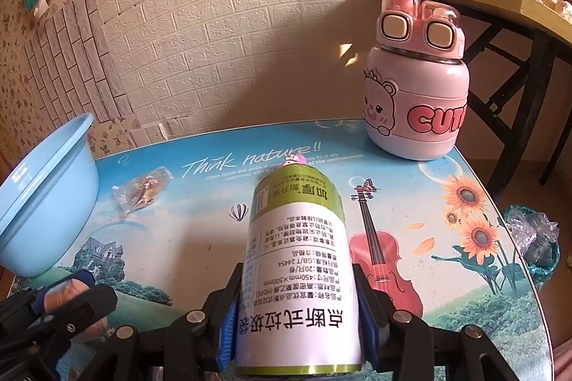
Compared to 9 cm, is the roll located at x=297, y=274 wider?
no
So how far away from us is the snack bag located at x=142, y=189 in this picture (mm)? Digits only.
218
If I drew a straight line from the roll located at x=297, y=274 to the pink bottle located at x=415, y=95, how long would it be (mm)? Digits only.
173
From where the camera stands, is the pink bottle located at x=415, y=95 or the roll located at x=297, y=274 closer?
roll
